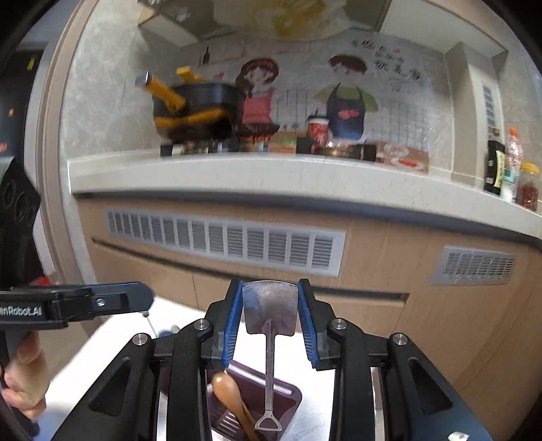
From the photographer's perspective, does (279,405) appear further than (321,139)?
No

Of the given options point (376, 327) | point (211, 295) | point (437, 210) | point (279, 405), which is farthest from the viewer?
point (211, 295)

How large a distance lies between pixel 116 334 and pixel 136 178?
333mm

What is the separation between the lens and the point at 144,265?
1.495ft

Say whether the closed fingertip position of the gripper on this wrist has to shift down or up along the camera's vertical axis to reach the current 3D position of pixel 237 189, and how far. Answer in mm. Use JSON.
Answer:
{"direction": "up", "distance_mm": 97}

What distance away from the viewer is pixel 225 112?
51.3 cm

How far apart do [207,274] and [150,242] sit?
0.155 meters

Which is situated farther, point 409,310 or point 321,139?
point 321,139

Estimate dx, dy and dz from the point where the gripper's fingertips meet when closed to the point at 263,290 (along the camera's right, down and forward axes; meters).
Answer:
(-0.004, -0.004, -0.019)

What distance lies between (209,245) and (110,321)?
0.314 m

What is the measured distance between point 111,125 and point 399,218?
3.032 ft

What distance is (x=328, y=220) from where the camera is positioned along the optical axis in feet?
1.027

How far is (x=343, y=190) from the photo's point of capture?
0.883 ft

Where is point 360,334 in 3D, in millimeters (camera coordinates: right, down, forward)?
(35, 40, 68)

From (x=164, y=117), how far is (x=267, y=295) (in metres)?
0.595

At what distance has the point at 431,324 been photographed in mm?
320

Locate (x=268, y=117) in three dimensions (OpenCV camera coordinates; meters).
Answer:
(-0.006, -0.475, 0.790)

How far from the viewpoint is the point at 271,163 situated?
0.281 meters

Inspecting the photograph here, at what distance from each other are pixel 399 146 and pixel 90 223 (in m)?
1.171

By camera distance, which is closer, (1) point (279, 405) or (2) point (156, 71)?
(1) point (279, 405)

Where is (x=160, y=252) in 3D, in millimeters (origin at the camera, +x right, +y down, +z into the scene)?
(-245, 50, 422)

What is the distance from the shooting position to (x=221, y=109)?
500mm

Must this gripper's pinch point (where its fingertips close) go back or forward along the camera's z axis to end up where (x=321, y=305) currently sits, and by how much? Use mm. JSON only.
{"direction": "back", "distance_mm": 39}

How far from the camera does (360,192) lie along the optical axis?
0.264 meters

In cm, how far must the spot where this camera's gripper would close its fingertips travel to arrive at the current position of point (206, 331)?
6.3

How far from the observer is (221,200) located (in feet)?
1.133

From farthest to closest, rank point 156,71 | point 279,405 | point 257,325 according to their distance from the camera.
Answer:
point 156,71 → point 279,405 → point 257,325
